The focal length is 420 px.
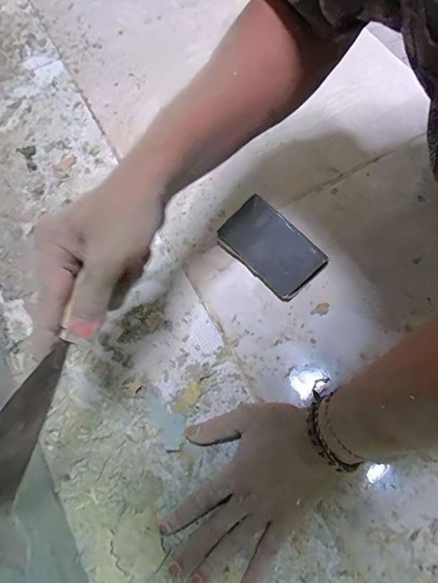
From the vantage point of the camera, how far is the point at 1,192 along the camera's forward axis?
0.554m

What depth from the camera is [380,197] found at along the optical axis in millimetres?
470

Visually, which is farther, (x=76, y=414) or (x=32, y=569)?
(x=76, y=414)

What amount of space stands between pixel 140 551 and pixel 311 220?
0.366m

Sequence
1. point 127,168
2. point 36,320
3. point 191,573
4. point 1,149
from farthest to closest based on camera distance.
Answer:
point 1,149 → point 36,320 → point 191,573 → point 127,168

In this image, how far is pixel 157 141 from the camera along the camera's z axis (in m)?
0.300

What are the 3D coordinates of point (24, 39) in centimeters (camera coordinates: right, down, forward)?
(-29.3, -38.5, 67.8)

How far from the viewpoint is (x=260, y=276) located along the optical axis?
1.462 ft

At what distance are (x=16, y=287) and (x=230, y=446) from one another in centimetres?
29.4

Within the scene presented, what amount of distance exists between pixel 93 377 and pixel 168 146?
248 millimetres

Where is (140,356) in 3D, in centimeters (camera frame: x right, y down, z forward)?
(-7.8, 6.7, 43.9)

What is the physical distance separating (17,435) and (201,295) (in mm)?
220

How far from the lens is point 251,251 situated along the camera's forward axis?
0.455 metres

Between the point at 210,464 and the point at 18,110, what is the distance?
0.538 metres

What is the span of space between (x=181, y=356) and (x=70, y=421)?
0.393 ft

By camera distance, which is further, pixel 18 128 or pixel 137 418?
pixel 18 128

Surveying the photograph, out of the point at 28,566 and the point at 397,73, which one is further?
the point at 397,73

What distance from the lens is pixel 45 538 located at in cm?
33.9

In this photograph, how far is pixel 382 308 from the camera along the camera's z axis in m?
0.415

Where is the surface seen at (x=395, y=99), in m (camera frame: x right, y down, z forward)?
(0.230, -0.249, 0.520)

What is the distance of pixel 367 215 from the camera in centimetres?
46.4

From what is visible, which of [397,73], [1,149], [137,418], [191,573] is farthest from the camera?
[1,149]

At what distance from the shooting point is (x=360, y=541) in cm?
33.7
